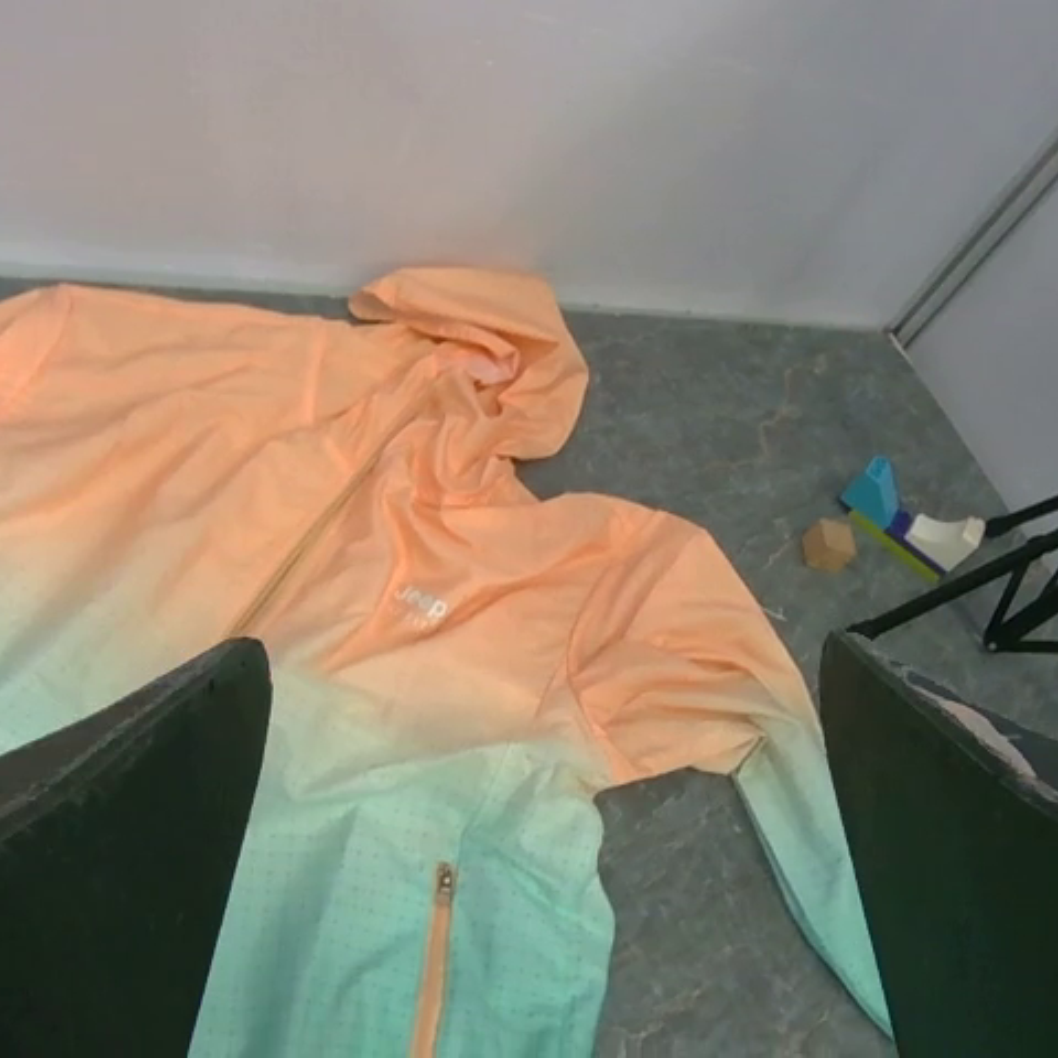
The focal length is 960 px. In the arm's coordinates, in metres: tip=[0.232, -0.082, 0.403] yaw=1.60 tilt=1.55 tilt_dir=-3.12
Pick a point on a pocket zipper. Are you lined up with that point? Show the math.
Pocket zipper: pixel (433, 970)
Where the gripper would land, going straight down: below the picture
Offset right in the picture ≈ 0.083 m
Offset up in the picture ≈ 0.047 m
Picture right, in the arm's axes = (cos(yaw), sin(yaw)) = (cos(1.60), sin(1.60)) = (-0.029, 1.000)
Picture up, in the arm's axes = (-sin(yaw), cos(yaw)) = (-1.000, -0.029)
Move = offset right · picture right + offset up · picture up = 0.083 · (-0.029, 1.000) + 0.047 · (-1.000, -0.029) = (-0.049, 0.082) m
New position = tip + move = (0.232, -0.082) + (-0.049, 0.082) = (0.183, 0.000) m
Distance to move = √((-0.049)² + 0.082²) = 0.096 m
Lined up (within 0.02 m)? 0.096 ≥ 0.02, so no
